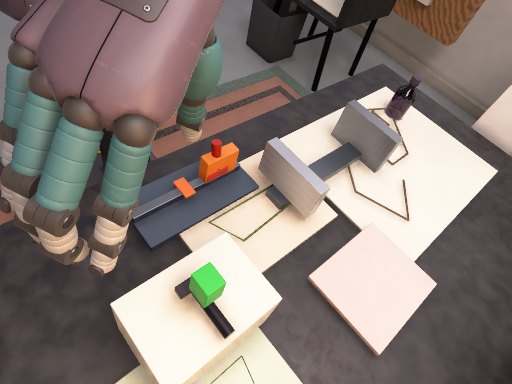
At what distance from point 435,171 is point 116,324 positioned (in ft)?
2.834

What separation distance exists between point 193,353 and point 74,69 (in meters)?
0.404

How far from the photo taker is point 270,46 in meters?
2.415

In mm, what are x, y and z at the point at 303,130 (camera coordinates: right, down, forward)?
(129, -167, 928)

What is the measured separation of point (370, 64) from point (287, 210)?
8.240 feet

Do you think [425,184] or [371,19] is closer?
[425,184]

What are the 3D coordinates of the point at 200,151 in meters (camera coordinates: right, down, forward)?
(-0.132, -0.096, 0.813)

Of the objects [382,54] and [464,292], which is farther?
[382,54]

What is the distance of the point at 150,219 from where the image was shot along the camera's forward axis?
656 millimetres

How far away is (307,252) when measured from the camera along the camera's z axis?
71.1 centimetres

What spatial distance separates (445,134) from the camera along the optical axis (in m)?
1.063

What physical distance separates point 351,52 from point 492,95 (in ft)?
3.658

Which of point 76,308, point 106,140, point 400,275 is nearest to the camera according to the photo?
point 76,308

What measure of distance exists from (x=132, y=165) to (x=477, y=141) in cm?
122.1

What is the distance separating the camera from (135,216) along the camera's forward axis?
633 millimetres

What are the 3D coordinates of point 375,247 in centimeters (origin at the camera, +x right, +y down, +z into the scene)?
(25.7, 11.9, 73.5)

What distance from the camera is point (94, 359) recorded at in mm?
518

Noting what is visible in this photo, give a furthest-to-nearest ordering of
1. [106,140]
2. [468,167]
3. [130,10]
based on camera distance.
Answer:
1. [106,140]
2. [468,167]
3. [130,10]

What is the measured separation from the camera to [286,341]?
0.595 m

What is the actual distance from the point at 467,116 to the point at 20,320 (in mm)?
3049

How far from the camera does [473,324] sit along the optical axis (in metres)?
0.695

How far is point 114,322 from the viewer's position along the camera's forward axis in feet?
1.819

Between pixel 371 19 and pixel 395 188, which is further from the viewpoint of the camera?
pixel 371 19
